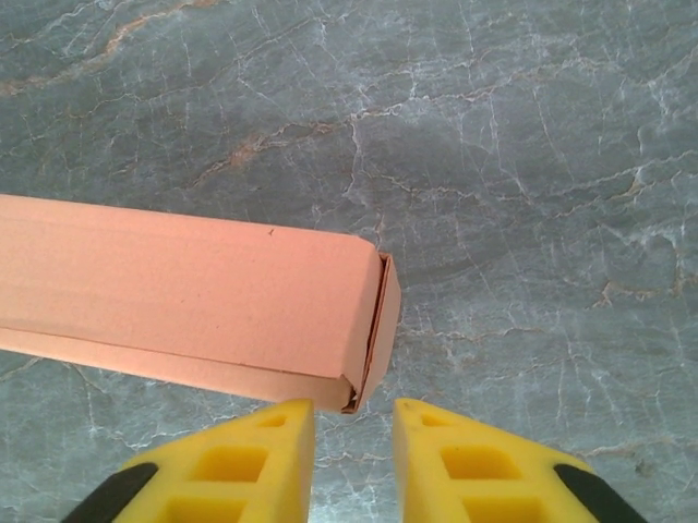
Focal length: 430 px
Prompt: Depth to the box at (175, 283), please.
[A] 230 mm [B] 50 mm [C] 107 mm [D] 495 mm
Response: [C] 107 mm

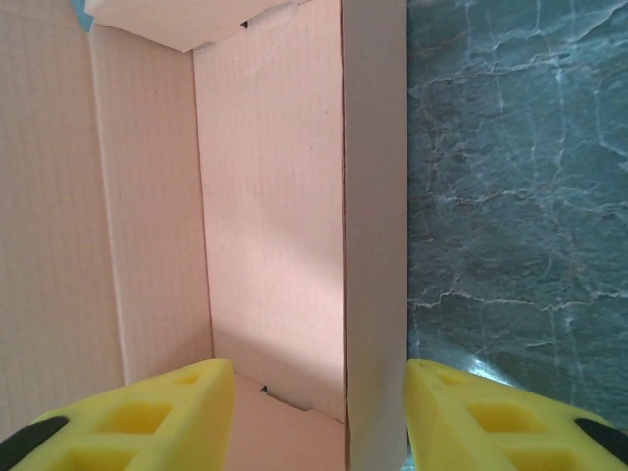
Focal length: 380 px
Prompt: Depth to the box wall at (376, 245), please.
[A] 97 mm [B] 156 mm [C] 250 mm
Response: [A] 97 mm

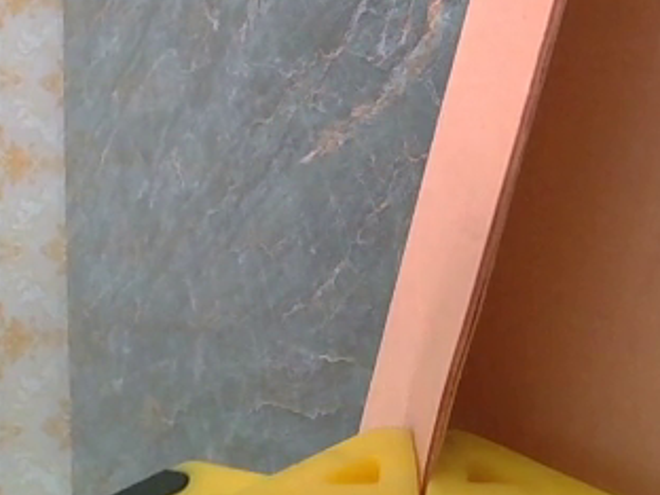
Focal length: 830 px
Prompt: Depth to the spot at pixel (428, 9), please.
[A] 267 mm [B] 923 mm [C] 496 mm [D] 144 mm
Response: [A] 267 mm

